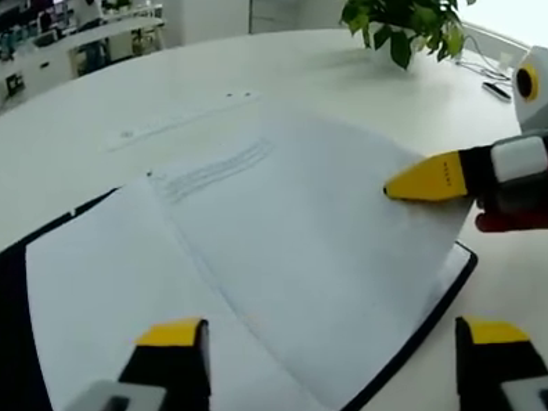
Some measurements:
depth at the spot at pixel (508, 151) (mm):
115
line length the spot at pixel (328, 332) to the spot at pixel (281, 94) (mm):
440
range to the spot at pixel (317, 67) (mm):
665
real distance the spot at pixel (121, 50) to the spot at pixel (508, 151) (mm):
5190
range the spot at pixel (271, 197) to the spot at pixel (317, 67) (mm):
516
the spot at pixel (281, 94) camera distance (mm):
513
